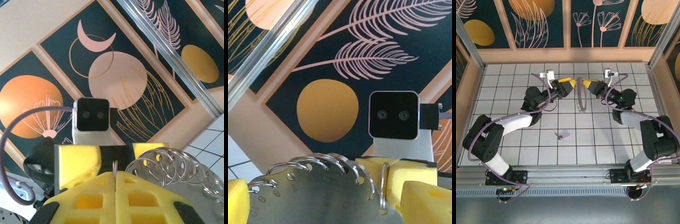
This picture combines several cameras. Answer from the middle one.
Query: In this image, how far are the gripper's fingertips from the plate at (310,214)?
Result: Roughly 39 mm
